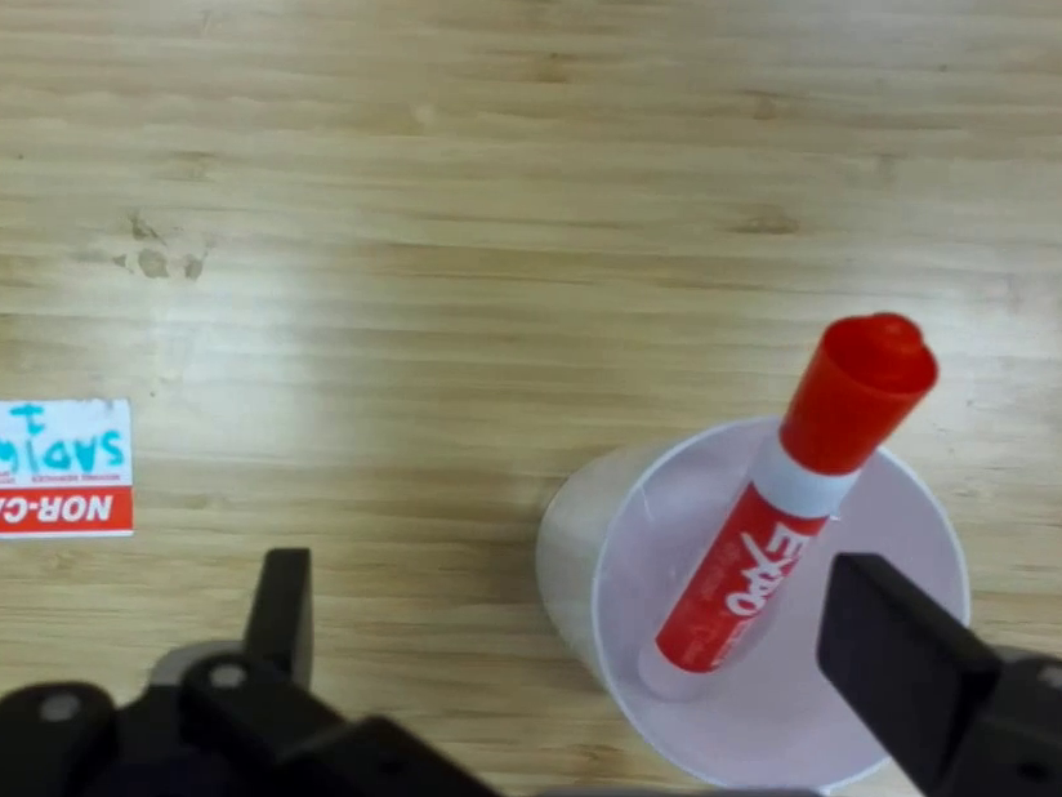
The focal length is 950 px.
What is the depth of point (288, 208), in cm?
26.5
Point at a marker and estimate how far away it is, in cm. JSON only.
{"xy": [869, 375], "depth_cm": 14.4}
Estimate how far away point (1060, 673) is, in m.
0.117
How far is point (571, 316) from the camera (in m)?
0.269
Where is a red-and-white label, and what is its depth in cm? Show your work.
Position in the image: (749, 562)
Edge pixels: (703, 559), (766, 602)
Apparent size = √((766 - 703)² + (602 - 559)²) = 76 px
Real size ≈ 1.5 cm
Depth = focal length × real size / apparent size = 950 × 1.5 / 76 = 18.8 cm
